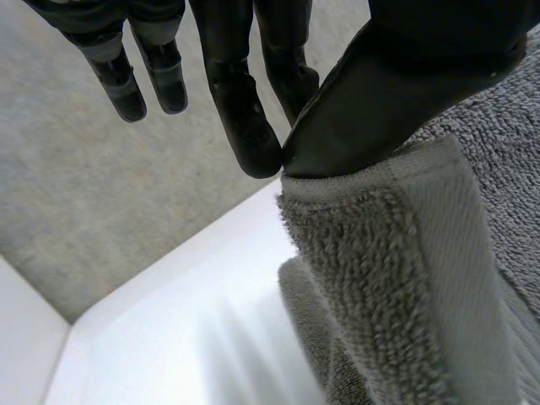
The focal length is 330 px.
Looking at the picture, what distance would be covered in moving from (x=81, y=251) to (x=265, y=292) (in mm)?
414

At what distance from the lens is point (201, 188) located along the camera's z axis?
0.67m

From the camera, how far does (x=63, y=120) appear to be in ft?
1.86

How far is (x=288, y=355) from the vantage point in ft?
0.94

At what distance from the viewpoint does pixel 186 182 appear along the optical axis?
66.1cm

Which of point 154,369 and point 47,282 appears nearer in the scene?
point 154,369

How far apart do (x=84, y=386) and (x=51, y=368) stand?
0.12m

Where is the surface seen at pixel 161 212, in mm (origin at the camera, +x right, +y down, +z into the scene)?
(-215, 14, 653)

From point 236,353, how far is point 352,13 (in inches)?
29.05

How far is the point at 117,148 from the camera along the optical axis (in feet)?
1.98

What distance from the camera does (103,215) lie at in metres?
0.61

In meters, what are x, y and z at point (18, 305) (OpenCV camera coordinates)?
(-0.395, 0.157, 0.514)

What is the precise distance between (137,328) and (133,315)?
4.4 centimetres

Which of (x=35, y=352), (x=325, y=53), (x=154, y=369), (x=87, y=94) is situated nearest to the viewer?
(x=154, y=369)

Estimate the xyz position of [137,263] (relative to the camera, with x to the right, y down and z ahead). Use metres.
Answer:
(-0.264, 0.115, 0.652)

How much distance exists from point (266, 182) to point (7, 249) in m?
0.49

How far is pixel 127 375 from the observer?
1.234 ft

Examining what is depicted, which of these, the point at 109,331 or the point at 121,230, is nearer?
the point at 109,331

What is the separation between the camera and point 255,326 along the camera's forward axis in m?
0.34

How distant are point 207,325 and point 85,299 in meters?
0.37

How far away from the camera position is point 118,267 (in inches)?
25.23

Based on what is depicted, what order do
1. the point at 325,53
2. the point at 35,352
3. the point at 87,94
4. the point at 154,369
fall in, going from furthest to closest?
the point at 325,53 > the point at 87,94 > the point at 35,352 > the point at 154,369

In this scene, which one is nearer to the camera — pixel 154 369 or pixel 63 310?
pixel 154 369
